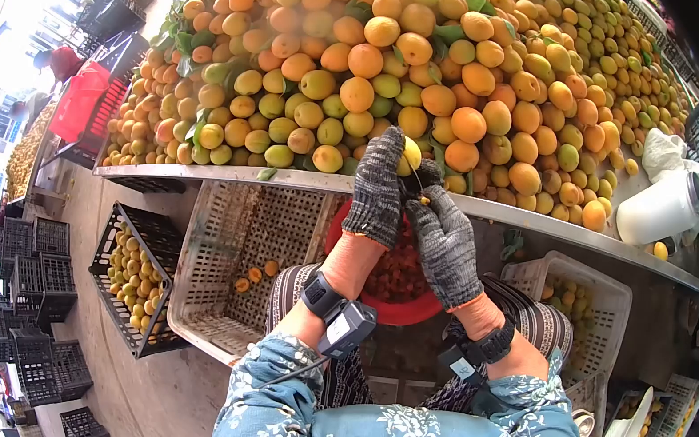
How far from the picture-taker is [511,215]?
1.111 ft

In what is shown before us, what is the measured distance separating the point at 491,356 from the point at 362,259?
0.184 m

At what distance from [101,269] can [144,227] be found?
0.965 ft

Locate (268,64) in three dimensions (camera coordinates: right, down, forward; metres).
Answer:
(-0.127, -0.264, 0.395)

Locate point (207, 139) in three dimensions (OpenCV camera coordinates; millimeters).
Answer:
(-237, -141, 411)

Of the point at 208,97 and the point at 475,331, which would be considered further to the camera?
the point at 208,97

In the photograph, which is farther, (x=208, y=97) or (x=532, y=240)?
(x=532, y=240)

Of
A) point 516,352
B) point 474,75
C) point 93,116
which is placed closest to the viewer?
point 516,352

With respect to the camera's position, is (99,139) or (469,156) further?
(99,139)

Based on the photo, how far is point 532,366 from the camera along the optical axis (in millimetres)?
233

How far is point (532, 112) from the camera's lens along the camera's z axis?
33.7 cm

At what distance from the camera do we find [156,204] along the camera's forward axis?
1.019 meters

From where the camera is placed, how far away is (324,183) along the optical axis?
1.304ft

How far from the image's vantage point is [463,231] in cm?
26.1

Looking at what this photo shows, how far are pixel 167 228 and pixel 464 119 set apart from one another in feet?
3.544

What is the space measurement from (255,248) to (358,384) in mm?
624

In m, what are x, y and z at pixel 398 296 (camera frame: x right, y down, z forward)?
(0.126, 0.195, 0.671)

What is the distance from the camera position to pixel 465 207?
35.7 cm

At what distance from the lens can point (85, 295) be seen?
1024 millimetres

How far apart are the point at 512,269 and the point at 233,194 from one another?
85.3 cm

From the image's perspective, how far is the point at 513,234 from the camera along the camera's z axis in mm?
752

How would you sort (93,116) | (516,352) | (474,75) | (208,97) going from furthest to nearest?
(93,116) → (208,97) → (474,75) → (516,352)

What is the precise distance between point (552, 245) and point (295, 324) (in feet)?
2.634
